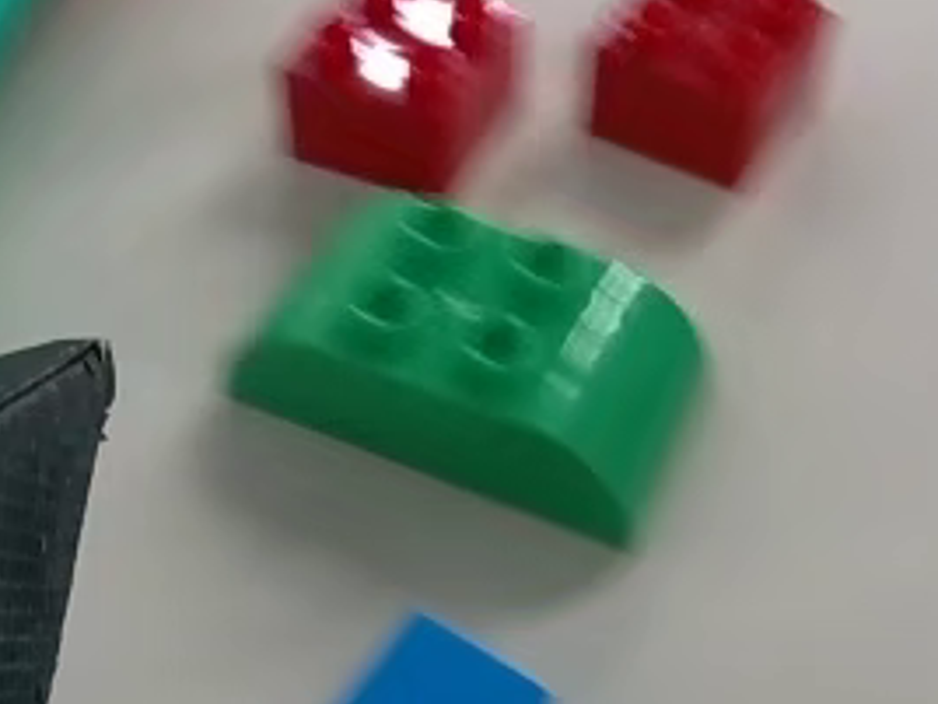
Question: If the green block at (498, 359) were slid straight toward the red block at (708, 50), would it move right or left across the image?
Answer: right

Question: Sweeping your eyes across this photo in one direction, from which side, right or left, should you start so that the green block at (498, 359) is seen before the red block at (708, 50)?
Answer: left

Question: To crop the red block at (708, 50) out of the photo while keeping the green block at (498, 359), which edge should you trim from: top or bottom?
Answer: top

